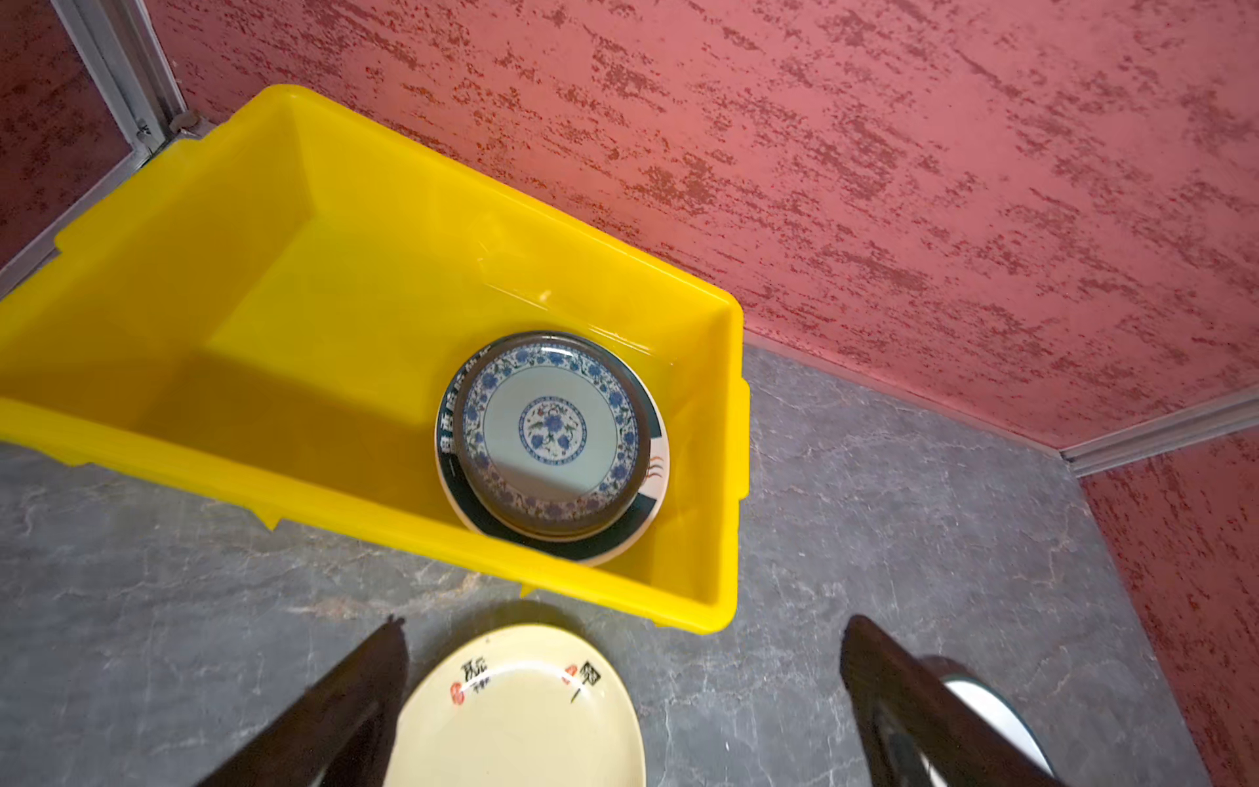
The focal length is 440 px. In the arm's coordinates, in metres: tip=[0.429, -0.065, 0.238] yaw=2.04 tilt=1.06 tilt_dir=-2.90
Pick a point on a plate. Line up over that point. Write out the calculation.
Plate: pixel (522, 714)
Going straight down, the gripper lands at: (486, 672)
Error right in the image ≈ 0.024 m
Error up in the image ≈ -0.020 m
Image right, in the arm's axes = (cos(yaw), sin(yaw)) = (cos(2.04), sin(2.04)) = (-0.452, 0.892)
Image up, in the arm's axes = (-sin(yaw), cos(yaw)) = (-0.892, -0.452)
Move = error right · image right + error up · image up = 0.024 · (-0.452, 0.892) + (-0.020) · (-0.892, -0.452) = (0.007, 0.030) m
Goal = tip + move = (0.429, -0.065) + (0.007, 0.030) = (0.436, -0.035) m
Length of the move = √(0.007² + 0.030²) = 0.031 m
Lined up to begin with (within 0.02 m)? 0.031 ≥ 0.02, so no
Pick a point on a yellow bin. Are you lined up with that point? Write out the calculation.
Yellow bin: pixel (242, 334)
Going straight down, the gripper lands at: (486, 672)
Error right in the image ≈ -0.191 m
Error up in the image ≈ 0.185 m
Image right, in the arm's axes = (cos(yaw), sin(yaw)) = (cos(2.04), sin(2.04)) = (-0.452, 0.892)
Image up, in the arm's axes = (-sin(yaw), cos(yaw)) = (-0.892, -0.452)
Move = error right · image right + error up · image up = -0.191 · (-0.452, 0.892) + 0.185 · (-0.892, -0.452) = (-0.079, -0.254) m
Goal = tip + move = (0.429, -0.065) + (-0.079, -0.254) = (0.350, -0.319) m
Length of the move = √((-0.079)² + (-0.254)²) = 0.266 m
Lined up (within 0.02 m)? 0.266 ≥ 0.02, so no
